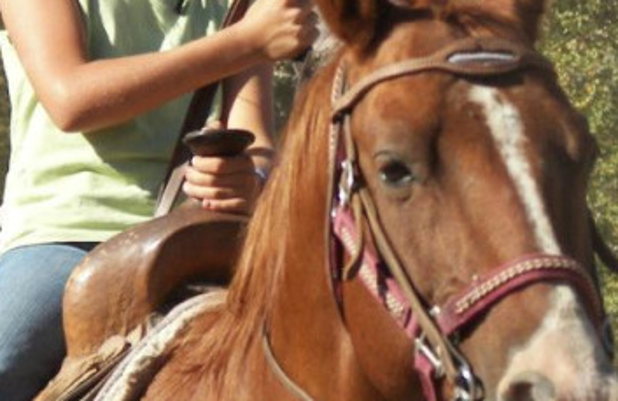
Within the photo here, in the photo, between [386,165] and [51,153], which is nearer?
[386,165]

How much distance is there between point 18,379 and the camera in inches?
293

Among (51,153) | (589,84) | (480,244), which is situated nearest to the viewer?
(480,244)

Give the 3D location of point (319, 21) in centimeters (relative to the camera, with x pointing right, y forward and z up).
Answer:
(2, 675, 33)

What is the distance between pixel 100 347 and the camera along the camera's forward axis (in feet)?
24.0

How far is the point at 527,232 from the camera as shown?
5188 mm

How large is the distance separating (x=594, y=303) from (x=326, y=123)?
0.90 m

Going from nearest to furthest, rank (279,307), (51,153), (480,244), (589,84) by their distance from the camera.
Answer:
(480,244)
(279,307)
(51,153)
(589,84)

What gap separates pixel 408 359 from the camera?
5.57 m

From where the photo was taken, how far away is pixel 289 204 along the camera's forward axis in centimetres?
612

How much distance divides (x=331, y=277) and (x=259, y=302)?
606 millimetres

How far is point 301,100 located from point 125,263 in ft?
3.68

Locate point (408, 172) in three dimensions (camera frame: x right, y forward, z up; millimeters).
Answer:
(149, 5445, 42)

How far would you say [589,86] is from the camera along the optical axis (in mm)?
63484

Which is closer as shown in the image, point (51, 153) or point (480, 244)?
point (480, 244)

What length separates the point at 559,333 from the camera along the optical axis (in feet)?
16.3

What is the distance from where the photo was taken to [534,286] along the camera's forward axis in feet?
16.7

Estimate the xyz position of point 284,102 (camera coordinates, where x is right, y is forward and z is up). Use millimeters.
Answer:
(-440, 65670, 1760)

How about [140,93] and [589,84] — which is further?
[589,84]

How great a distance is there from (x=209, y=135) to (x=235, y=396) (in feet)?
2.87

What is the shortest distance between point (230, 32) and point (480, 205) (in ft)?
5.54

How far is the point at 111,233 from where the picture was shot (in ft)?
25.4

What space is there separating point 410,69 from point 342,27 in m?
0.35
